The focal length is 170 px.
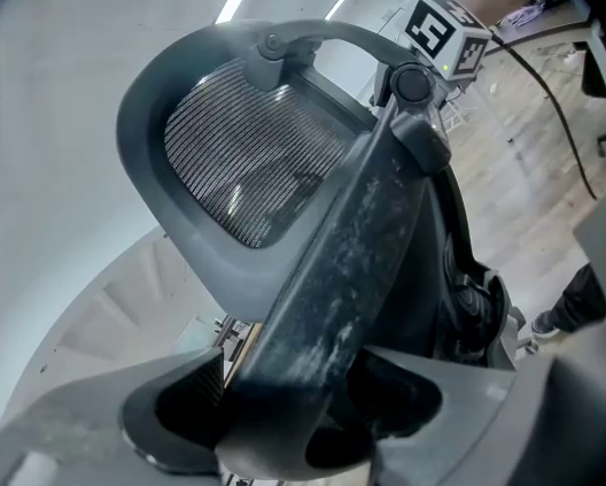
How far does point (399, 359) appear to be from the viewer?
7.3cm

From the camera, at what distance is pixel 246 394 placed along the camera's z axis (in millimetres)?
67

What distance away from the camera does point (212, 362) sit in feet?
0.25

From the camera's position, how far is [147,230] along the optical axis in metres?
1.38

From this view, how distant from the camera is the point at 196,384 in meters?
0.06

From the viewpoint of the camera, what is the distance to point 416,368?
0.06 meters

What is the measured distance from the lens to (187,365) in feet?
0.19

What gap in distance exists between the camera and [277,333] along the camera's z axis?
0.08 m

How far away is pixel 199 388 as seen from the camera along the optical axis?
5.9 centimetres
